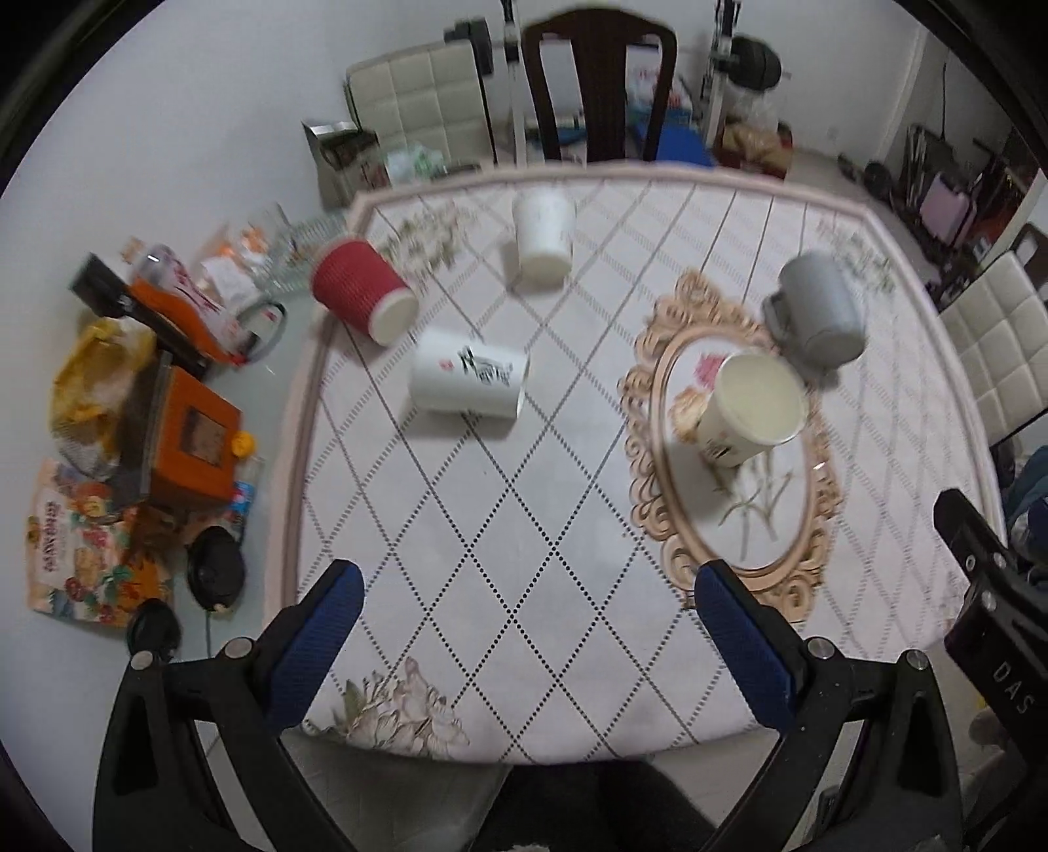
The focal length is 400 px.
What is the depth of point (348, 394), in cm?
37.9
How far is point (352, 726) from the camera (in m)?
0.263
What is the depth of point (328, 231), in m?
0.477
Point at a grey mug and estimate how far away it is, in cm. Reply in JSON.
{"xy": [816, 312], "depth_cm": 30.0}
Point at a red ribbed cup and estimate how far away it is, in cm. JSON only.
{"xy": [364, 292], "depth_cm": 34.5}
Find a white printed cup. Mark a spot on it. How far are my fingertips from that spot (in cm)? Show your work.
Where the fingertips would meet: pixel (525, 549), depth: about 13.1 cm
White printed cup: pixel (469, 381), depth: about 30.6 cm
Ahead = object depth - fingertip depth = 30.6 - 13.1 = 17.5 cm
Right of the fingertips: about -4.4 cm
Down from the fingertips: about -8.4 cm
Distance = sqrt(ahead^2 + right^2 + down^2) = sqrt(17.5^2 + (-4.4)^2 + (-8.4)^2) = 19.9 cm
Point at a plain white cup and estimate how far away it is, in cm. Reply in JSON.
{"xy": [542, 236], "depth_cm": 36.0}
